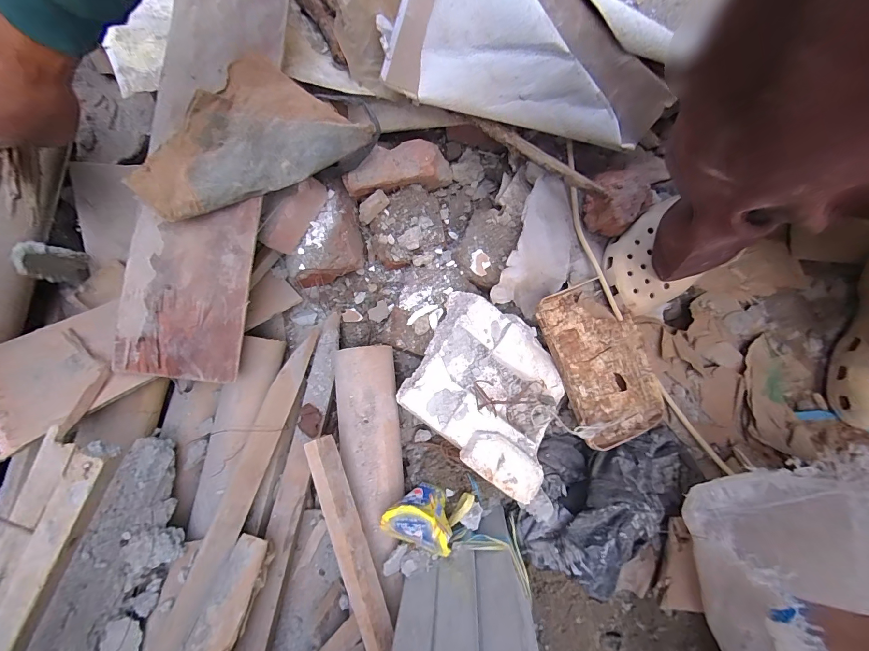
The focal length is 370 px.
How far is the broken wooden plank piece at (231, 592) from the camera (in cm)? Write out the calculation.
Opposite edges: (259, 538), (207, 650)
Real size ≈ 11.9 cm
Size in the image = √((259 − 207)² + (650 − 538)²) = 123 px
Depth = focal length × real size ÷ size in the image = 370 × 11.9 ÷ 123 = 35.8 cm
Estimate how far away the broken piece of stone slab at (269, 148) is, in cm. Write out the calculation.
Opposite edges: (136, 196), (325, 101)
Real size ≈ 21.7 cm
Size in the image = √((325 − 136)² + (196 − 101)²) = 212 px
Depth = focal length × real size ÷ size in the image = 370 × 21.7 ÷ 212 = 37.9 cm
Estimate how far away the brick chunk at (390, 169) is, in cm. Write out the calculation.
Opposite edges: (343, 176), (449, 163)
Real size ≈ 14.2 cm
Size in the image = √((449 − 343)² + (176 − 163)²) = 107 px
Depth = focal length × real size ÷ size in the image = 370 × 14.2 ÷ 107 = 49.1 cm
